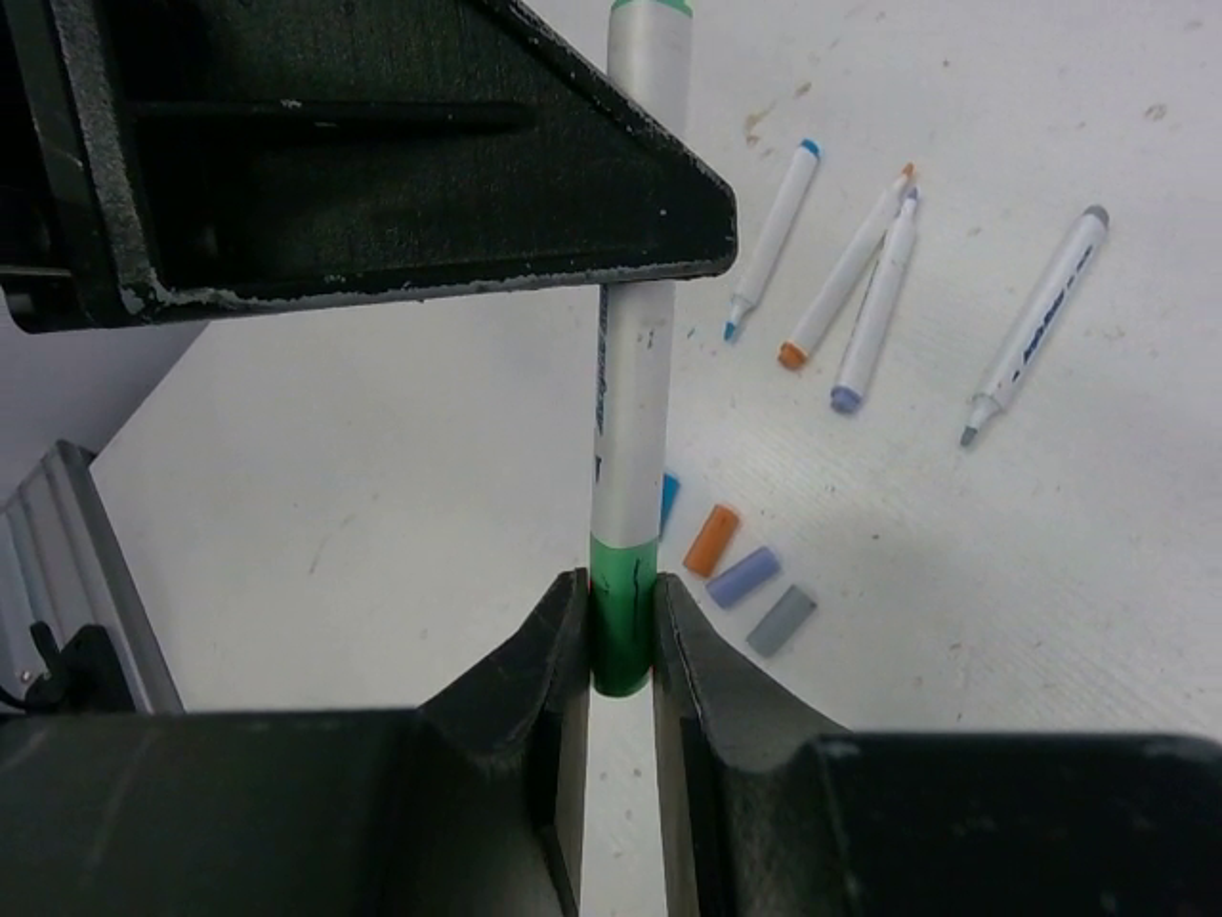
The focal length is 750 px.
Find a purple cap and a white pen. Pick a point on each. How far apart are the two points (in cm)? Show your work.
Purple cap: pixel (757, 568), depth: about 31.0 cm
White pen: pixel (1033, 325), depth: about 29.3 cm
Offset across the image: about 14.4 cm
Depth offset = 31.0 - 29.3 = 1.7 cm
Straight-line distance = sqrt(offset across the image^2 + depth offset^2) = sqrt(14.4^2 + 1.7^2) = 14.5 cm
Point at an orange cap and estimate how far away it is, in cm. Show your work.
Pixel: (715, 535)
Edges: (694, 572), (729, 509)
Size in pixels = sqrt((729 - 694)^2 + (572 - 509)^2) = 72 px
Actual size: about 3.1 cm
Distance = focal length * actual size / size in pixels = 750 * 3.1 / 72 = 32.3 cm
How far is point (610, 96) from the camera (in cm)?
10.3
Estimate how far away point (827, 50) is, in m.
0.401
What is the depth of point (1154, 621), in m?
0.249
